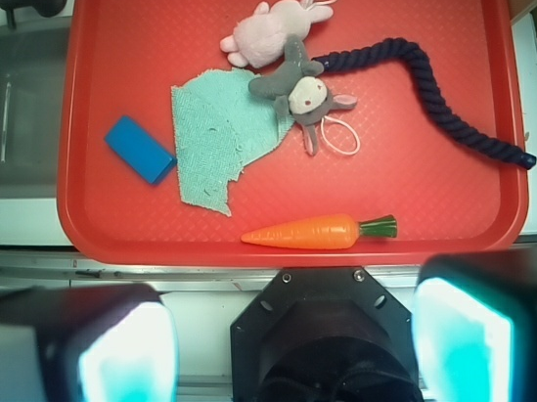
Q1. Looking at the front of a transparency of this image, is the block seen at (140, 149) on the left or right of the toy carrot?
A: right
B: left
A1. B

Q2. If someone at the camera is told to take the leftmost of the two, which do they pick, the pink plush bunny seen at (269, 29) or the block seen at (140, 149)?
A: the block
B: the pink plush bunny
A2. A

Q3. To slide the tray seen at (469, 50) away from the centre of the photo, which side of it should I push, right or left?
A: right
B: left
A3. B

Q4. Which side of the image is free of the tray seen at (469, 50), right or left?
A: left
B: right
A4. A

